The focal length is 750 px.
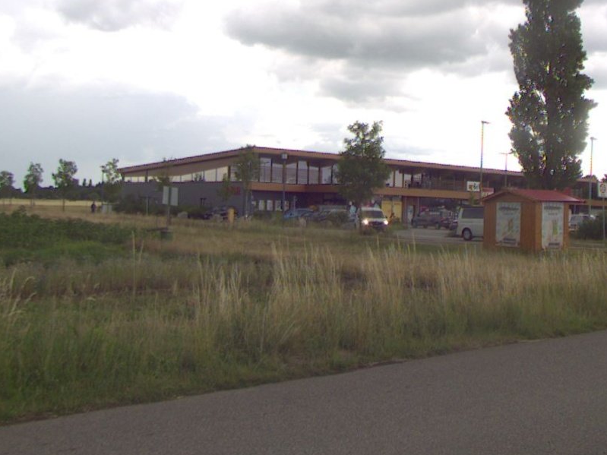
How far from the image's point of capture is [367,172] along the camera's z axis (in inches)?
1841

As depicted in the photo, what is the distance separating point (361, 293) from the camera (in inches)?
317

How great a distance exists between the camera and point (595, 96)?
3653 centimetres

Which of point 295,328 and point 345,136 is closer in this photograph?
point 295,328

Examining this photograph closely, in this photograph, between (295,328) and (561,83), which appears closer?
(295,328)

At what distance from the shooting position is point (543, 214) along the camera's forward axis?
28512 millimetres

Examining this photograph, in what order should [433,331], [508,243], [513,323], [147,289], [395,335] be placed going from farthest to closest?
[508,243] > [147,289] > [513,323] > [433,331] > [395,335]

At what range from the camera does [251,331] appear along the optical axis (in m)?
7.67

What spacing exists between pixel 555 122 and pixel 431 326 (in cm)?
2993

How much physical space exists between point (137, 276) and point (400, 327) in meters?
9.34

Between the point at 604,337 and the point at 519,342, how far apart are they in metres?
1.21

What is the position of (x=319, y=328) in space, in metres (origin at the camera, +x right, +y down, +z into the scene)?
(0.19, 1.07, 8.31)

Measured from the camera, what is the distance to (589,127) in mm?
36735

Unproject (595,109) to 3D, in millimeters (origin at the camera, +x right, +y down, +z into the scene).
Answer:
(14354, -5575, 36691)

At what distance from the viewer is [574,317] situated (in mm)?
10160

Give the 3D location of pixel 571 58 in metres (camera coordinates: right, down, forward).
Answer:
(12.99, -7.85, 36.08)

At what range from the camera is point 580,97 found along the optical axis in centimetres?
3610

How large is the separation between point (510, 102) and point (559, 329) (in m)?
30.0

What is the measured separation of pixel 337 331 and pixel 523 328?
274 cm

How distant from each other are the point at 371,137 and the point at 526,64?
1331 centimetres

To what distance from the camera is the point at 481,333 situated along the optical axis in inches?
348

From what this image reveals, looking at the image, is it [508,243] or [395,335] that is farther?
[508,243]

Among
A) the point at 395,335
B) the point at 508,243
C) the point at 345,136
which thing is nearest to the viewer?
the point at 395,335
